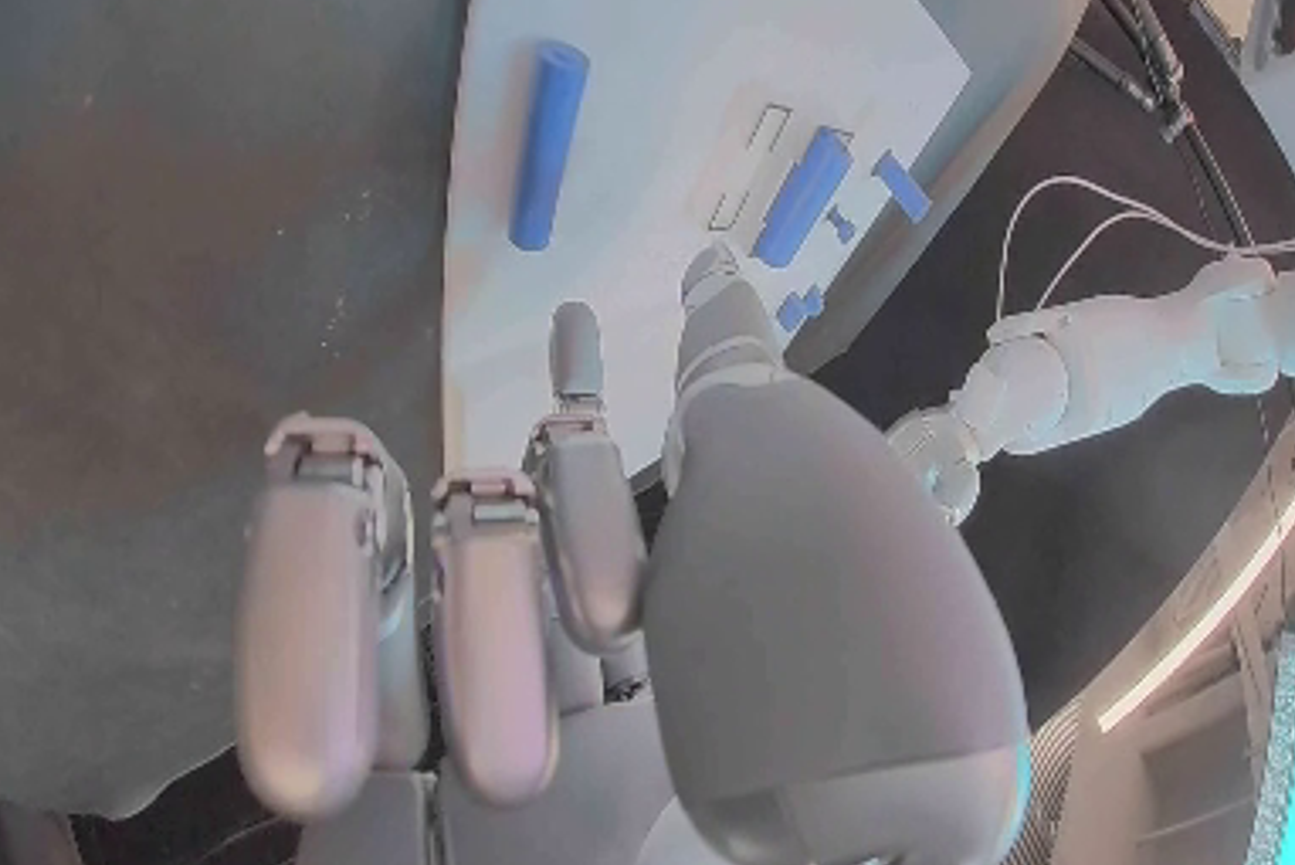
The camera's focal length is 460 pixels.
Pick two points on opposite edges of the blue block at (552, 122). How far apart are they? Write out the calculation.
Actual size ≈ 4.9 cm
Edge pixels: (532, 250), (565, 46)
Apparent size = √((565 − 532)² + (250 − 46)²) = 207 px
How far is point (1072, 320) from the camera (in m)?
0.34
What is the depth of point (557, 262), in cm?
16.7
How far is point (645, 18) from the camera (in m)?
0.11
